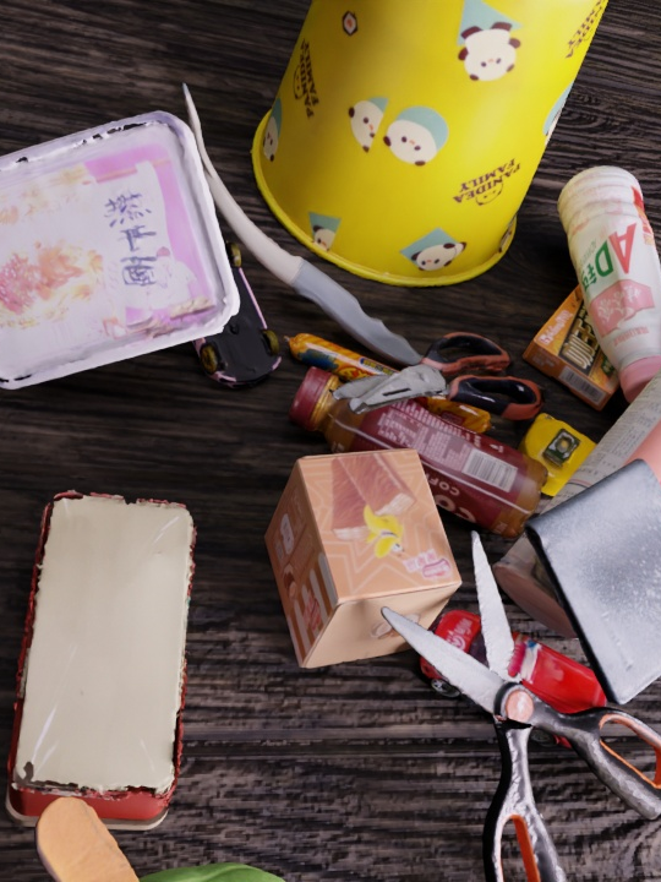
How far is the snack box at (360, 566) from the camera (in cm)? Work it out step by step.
Edge pixels: (333, 453), (388, 655)
True span ≈ 12.5 cm
Span in pixels = √((388 - 333)² + (655 - 453)²) = 209 px
Focal length ≈ 1120 px
Depth = focal length · true span / span in pixels = 1120 · 12.5 / 209 = 67.0 cm
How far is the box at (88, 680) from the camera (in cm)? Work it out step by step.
Edge pixels: (143, 498), (111, 828)
True span ≈ 17.8 cm
Span in pixels = √((143 - 111)² + (828 - 498)²) = 332 px
Depth = focal length · true span / span in pixels = 1120 · 17.8 / 332 = 60.0 cm
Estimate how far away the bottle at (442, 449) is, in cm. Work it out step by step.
Edge pixels: (298, 389), (536, 508)
True span ≈ 17.9 cm
Span in pixels = √((536 - 298)² + (508 - 389)²) = 266 px
Depth = focal length · true span / span in pixels = 1120 · 17.9 / 266 = 75.4 cm
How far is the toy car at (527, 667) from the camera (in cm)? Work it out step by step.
Edge pixels: (433, 632), (606, 701)
True span ≈ 11.5 cm
Span in pixels = √((606 - 433)² + (701 - 632)²) = 186 px
Depth = focal length · true span / span in pixels = 1120 · 11.5 / 186 = 69.2 cm
